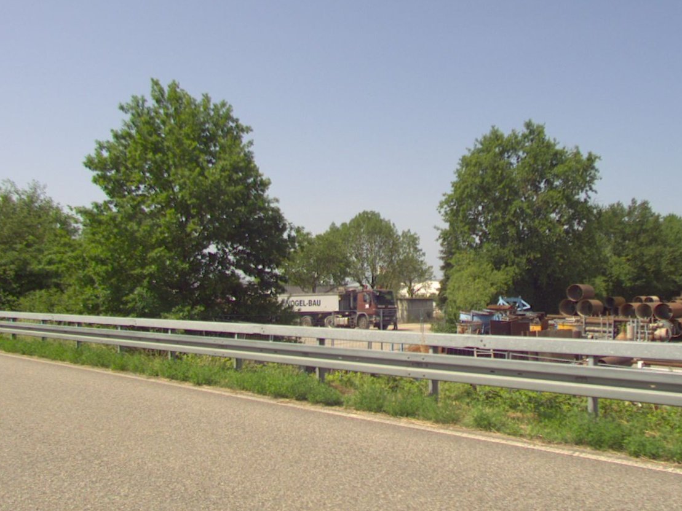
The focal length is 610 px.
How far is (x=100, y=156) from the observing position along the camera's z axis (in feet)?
61.8

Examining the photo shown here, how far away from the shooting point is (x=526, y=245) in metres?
44.6

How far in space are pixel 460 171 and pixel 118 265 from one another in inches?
1323

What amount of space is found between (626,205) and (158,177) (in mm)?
59697

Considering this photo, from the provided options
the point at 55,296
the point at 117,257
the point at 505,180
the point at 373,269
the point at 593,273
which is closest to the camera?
the point at 117,257

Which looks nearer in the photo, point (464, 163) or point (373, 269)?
point (464, 163)

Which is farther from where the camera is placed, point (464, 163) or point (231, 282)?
point (464, 163)

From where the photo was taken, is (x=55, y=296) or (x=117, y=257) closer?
(x=117, y=257)

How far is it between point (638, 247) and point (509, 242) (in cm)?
2610

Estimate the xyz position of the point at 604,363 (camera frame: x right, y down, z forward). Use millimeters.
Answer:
(2542, 1020, 5813)

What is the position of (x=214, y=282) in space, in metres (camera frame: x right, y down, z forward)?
(-3.92, 0.84, 19.29)

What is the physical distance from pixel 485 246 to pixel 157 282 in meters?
29.7

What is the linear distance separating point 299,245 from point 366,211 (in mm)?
48448

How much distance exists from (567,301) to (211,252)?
30.9 meters

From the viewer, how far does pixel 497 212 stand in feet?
146

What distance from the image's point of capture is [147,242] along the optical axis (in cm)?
1845

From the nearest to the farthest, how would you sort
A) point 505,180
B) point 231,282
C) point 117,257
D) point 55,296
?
point 117,257
point 231,282
point 55,296
point 505,180

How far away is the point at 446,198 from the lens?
48438mm

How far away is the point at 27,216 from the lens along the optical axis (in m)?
30.9

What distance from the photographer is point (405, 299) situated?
232 ft

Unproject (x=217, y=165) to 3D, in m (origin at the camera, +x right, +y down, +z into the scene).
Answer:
(-3.36, -2.40, 17.00)

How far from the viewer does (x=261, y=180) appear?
19900mm

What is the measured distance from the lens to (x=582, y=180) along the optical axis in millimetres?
46390
